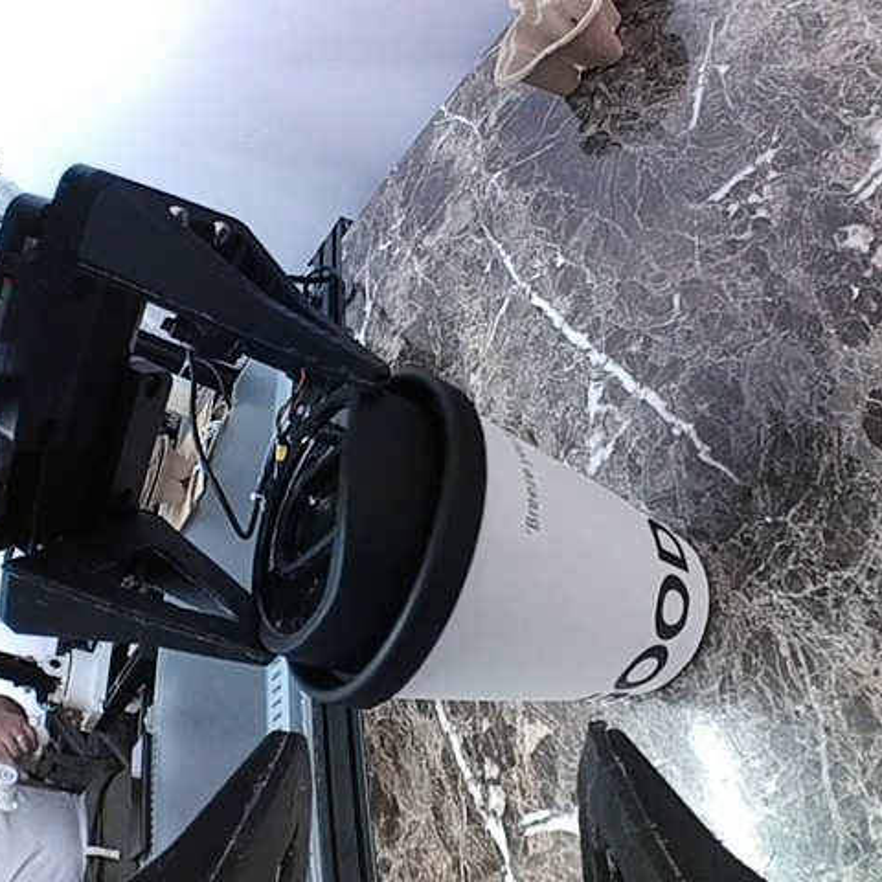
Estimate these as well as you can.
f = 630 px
How far must the end effector travel sideways and vertically to aim directly at the cup seen at column 552, row 570? I need it in m. Format: JSON Count right and down as positive. Answer: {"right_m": 0.024, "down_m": -0.002}
Along the gripper's forward direction, how far do the fingertips have left to the cup seen at column 552, row 570? I need it in m. Format: JSON Answer: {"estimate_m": 0.049}
